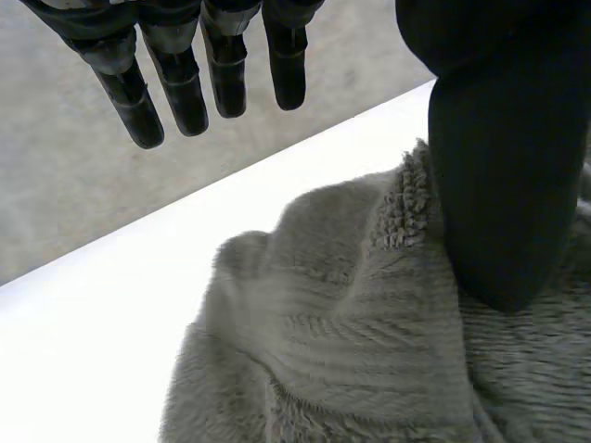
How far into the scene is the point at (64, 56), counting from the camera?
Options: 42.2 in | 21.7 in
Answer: 21.7 in
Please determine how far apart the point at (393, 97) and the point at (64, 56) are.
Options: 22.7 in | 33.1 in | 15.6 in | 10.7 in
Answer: 22.7 in
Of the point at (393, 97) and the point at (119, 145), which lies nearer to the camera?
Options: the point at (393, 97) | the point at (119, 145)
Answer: the point at (119, 145)
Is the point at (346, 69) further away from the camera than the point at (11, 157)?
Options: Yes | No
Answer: Yes
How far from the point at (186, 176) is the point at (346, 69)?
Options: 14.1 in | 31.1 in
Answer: 14.1 in
